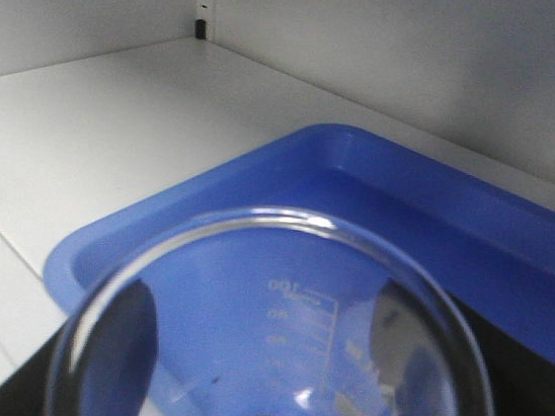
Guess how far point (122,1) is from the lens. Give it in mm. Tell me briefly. About 552mm from the camera.
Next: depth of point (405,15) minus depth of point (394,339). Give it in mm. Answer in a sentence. It's 356mm farther away.
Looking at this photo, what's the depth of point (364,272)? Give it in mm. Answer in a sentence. It's about 103mm away.
